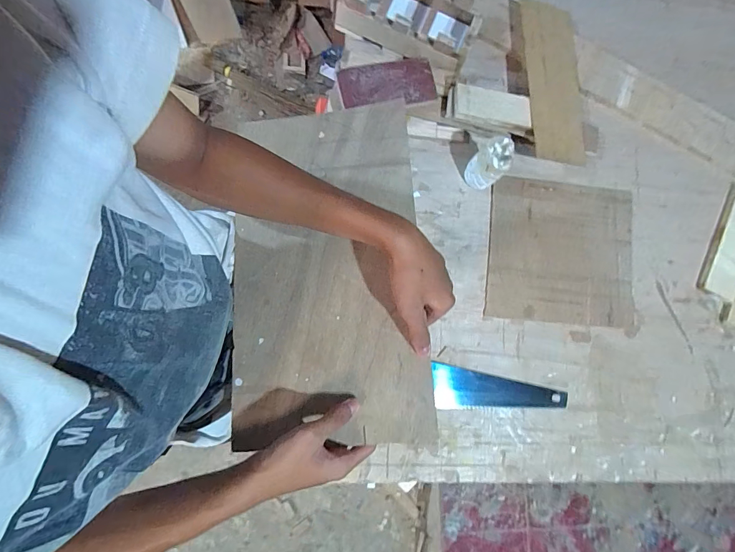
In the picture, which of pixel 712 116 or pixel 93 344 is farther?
pixel 712 116

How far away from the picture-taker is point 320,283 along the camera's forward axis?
1.428 feet

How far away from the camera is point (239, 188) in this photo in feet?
1.22

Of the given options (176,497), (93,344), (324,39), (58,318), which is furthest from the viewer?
(324,39)

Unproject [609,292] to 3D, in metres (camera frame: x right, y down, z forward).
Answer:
(0.498, 0.034, 0.764)

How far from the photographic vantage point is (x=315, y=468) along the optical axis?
357 mm

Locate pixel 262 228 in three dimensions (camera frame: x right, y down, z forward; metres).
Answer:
(-0.128, -0.058, 0.452)

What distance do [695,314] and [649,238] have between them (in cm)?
18.3

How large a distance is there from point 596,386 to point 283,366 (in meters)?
0.65

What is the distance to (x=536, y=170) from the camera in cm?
79.3

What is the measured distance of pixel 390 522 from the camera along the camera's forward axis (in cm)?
129.8

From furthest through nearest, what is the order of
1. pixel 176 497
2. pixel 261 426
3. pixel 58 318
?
pixel 261 426 → pixel 176 497 → pixel 58 318

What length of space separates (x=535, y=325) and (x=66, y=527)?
0.74 metres

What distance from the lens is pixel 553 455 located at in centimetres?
71.7

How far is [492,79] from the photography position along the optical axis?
80.2 centimetres

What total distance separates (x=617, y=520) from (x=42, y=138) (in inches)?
67.96

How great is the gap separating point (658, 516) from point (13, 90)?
184.9cm

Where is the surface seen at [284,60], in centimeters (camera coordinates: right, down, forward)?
(-33.1, -86.1, 148.4)

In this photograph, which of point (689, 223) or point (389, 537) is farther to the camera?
point (389, 537)

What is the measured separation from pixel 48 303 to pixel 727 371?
1091 mm

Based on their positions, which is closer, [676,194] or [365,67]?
[365,67]

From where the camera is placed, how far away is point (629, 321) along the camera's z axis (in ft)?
2.50

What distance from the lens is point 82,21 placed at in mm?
185
